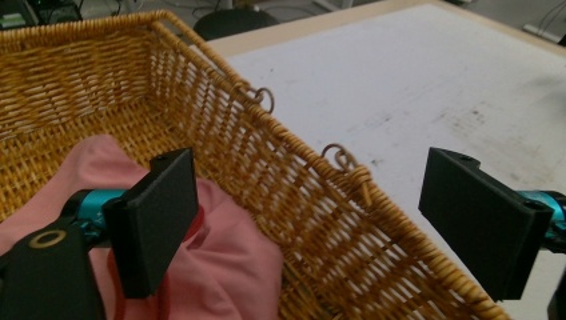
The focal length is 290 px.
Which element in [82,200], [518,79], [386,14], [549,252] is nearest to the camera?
[82,200]

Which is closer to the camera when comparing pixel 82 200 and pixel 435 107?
pixel 82 200

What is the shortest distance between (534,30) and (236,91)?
122.25 inches

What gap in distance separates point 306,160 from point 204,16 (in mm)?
1013

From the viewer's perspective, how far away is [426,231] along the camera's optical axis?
0.241 metres

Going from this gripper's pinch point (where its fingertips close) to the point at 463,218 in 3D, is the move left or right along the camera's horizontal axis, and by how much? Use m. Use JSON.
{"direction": "right", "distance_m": 0.042}

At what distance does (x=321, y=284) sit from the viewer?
19.4 cm

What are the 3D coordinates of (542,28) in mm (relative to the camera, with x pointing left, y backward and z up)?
(-2105, -2340, 1066)

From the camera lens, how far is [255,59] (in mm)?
404

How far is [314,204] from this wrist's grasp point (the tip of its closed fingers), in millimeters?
71

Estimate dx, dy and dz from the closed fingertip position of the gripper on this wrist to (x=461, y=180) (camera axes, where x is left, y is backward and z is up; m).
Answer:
(-0.042, 0.030, 0.001)

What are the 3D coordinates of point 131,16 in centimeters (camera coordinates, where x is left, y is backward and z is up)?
(13.6, -25.7, 12.8)

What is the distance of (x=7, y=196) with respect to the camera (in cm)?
21.4

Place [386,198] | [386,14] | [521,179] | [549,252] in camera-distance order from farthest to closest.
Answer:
[386,14], [521,179], [549,252], [386,198]

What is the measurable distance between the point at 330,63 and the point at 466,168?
36.0 centimetres

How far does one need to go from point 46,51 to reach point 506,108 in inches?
20.02

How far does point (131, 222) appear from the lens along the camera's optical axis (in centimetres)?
6.5

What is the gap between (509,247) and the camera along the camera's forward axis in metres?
0.068

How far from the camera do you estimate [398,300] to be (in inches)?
6.04

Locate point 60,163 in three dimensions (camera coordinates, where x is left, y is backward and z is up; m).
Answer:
(0.185, -0.239, -0.003)

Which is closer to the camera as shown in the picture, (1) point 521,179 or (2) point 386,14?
(1) point 521,179

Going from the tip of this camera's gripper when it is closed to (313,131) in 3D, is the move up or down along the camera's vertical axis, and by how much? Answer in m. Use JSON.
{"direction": "up", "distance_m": 0.038}

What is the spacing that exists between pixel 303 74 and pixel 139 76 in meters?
0.200

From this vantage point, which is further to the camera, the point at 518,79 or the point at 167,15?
the point at 518,79

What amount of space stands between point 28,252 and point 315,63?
397 mm

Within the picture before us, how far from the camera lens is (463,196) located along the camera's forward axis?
0.082 meters

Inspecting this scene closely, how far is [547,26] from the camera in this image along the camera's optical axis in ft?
7.619
